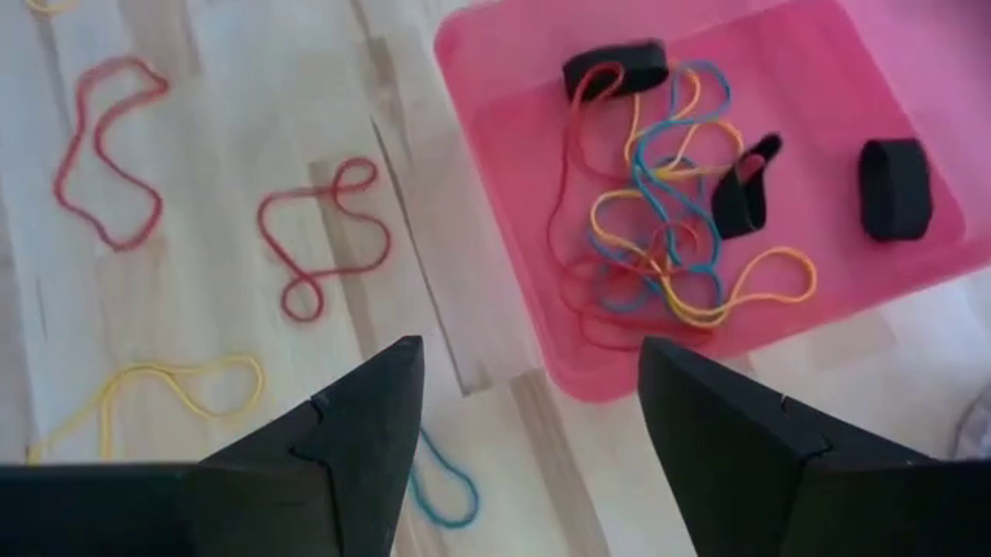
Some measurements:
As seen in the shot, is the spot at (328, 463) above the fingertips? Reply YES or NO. NO.
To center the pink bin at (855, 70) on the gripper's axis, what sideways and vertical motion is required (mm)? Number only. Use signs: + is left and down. [-200, -67]
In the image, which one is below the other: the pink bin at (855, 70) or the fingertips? The fingertips.
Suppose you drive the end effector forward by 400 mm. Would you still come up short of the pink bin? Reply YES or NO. NO.
